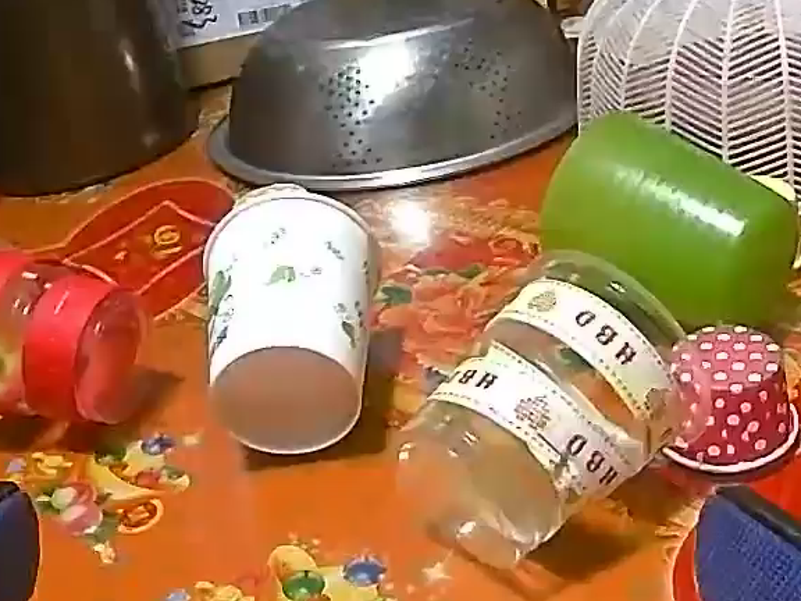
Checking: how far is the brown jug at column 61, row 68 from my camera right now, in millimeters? 650 millimeters
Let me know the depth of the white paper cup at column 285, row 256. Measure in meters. 0.379 meters
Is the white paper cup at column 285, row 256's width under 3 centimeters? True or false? false
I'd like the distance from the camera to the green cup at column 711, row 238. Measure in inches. 14.1 inches
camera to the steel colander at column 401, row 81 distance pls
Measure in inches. 23.4 inches
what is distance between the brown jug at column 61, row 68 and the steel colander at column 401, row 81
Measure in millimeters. 227 millimeters
